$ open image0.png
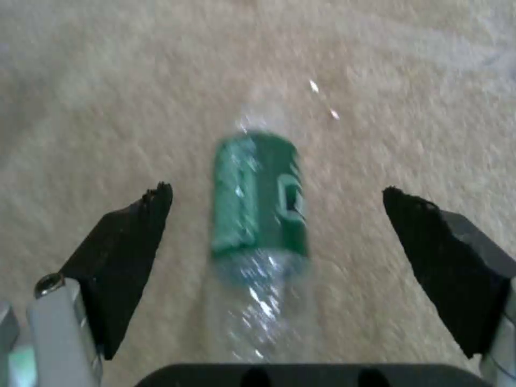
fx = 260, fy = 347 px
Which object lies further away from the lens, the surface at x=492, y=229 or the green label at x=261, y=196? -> the surface at x=492, y=229
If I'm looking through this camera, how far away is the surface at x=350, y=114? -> It's roughly 255 millimetres from the lens.
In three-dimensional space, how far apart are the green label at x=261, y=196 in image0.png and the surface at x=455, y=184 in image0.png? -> Approximately 190 millimetres.
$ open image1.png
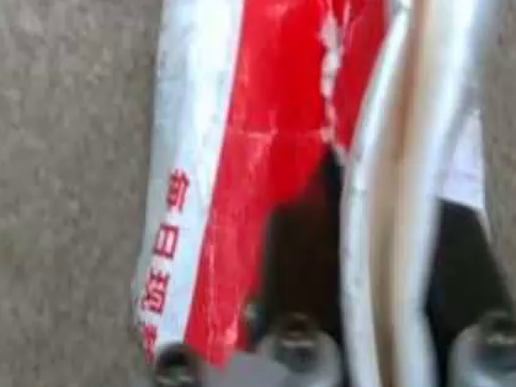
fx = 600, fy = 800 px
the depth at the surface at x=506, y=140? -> Approximately 174 millimetres.
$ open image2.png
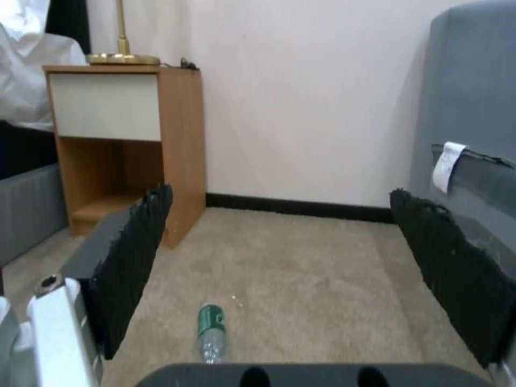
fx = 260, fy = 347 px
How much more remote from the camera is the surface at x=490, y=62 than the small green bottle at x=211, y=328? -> Around 235 millimetres, I think.
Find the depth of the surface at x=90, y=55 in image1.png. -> About 162 millimetres.
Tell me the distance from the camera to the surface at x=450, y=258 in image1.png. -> Around 105 millimetres.
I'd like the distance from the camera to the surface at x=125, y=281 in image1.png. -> It's about 149 millimetres away.
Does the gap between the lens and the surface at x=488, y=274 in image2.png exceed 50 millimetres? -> Yes.
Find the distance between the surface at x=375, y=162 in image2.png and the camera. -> 1016 millimetres or so.
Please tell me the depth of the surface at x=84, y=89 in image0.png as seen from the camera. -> About 252 millimetres.
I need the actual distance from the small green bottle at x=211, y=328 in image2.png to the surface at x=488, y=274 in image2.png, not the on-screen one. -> Looks like 501 millimetres.
